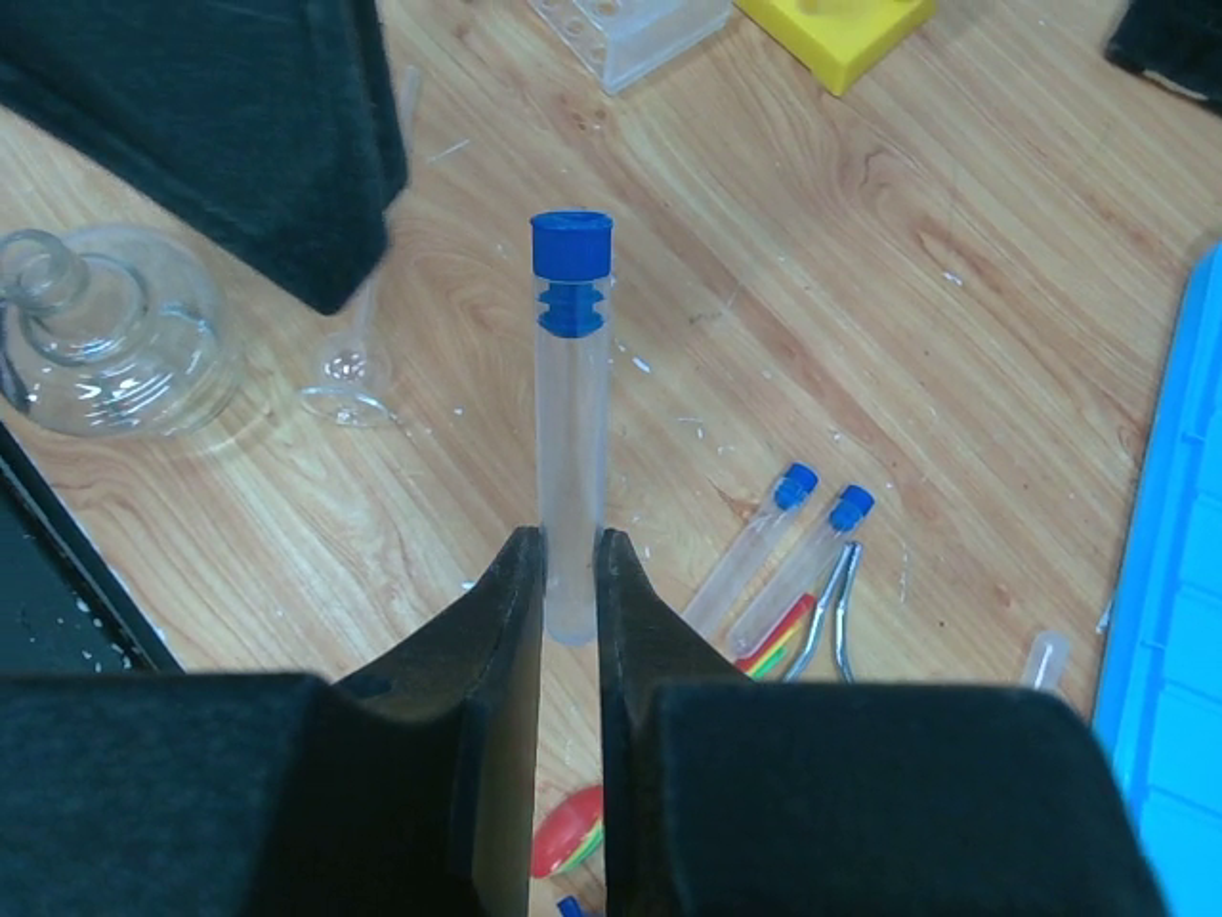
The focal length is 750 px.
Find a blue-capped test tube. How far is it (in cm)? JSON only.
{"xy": [569, 237], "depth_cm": 11.2}
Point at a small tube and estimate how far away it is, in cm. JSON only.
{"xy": [1051, 648], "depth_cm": 29.4}
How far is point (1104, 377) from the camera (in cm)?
33.3
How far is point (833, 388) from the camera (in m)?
0.32
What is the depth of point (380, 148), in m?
0.08
